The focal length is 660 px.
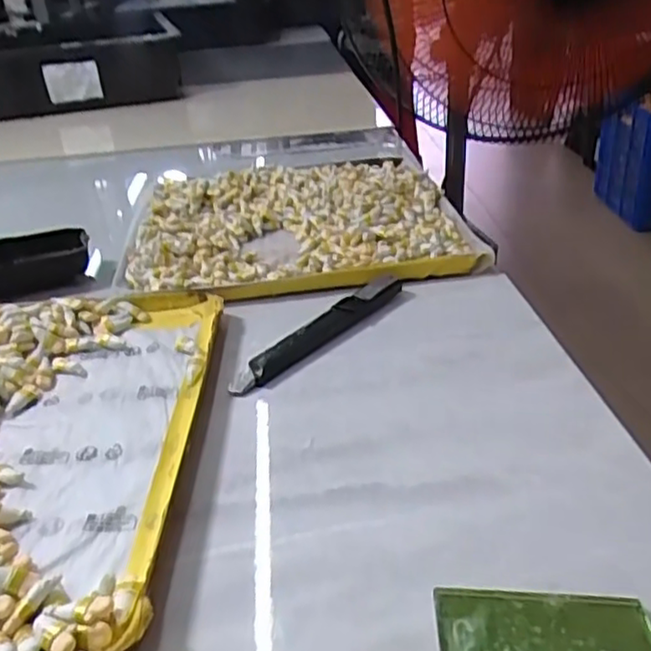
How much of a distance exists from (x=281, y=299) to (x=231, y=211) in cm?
14.9

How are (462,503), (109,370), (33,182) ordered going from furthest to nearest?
(33,182), (109,370), (462,503)

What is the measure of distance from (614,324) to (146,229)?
1.75 m

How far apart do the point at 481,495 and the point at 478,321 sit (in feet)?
0.46

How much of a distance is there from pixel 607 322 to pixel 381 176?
161.2 cm

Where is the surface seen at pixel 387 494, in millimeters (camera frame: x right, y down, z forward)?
(25, 67, 262)

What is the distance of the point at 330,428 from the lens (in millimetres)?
299

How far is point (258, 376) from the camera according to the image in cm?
33.1

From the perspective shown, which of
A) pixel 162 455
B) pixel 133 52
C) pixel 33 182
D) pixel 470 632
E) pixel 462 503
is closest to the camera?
pixel 470 632

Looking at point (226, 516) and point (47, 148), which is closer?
point (226, 516)

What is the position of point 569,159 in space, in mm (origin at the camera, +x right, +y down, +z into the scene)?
(934, -636, 2543)

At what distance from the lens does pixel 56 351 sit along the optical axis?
36.1 cm

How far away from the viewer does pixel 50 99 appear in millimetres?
892

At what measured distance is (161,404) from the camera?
0.32 meters

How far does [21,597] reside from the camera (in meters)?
0.22

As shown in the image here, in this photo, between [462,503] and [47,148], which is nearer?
[462,503]

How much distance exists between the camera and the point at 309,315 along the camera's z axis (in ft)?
1.27

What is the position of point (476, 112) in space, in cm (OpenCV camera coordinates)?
(17.9, -25.3, 78.7)

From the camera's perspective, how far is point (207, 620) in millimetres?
217

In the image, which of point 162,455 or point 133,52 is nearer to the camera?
point 162,455

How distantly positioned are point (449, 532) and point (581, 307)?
1.86 m

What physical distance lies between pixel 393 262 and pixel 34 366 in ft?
0.71

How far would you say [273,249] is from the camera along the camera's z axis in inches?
18.88
